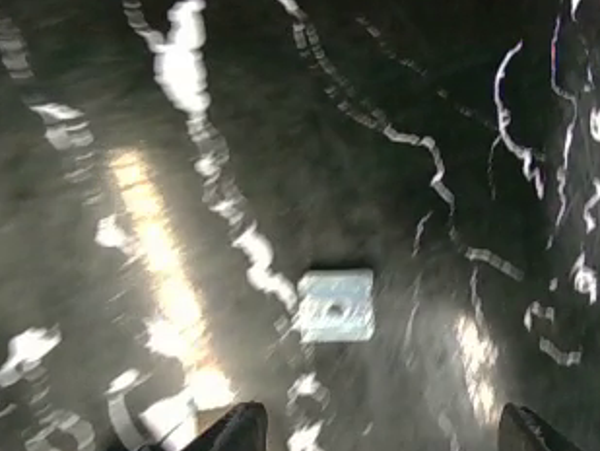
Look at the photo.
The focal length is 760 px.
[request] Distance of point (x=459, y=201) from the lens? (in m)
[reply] ~0.209 meters.
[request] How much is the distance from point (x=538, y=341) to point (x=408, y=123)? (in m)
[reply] ~0.074 meters.
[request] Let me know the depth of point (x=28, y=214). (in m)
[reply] ~0.226 meters.
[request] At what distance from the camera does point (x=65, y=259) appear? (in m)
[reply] ~0.229 meters.
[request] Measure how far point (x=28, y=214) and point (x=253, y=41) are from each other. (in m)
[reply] ~0.081 meters.
